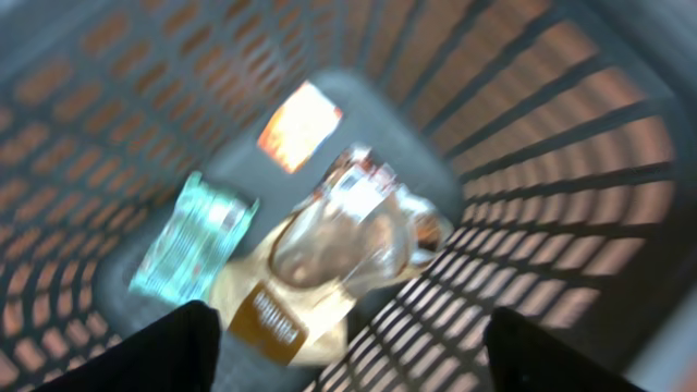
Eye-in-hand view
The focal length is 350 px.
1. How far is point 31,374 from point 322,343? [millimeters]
~212 mm
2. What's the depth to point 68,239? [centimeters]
~27.9 cm
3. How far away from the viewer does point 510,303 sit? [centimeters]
~21.9 cm
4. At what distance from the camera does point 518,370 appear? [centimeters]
~8.0 cm
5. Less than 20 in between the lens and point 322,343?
yes
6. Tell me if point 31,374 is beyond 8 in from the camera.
yes
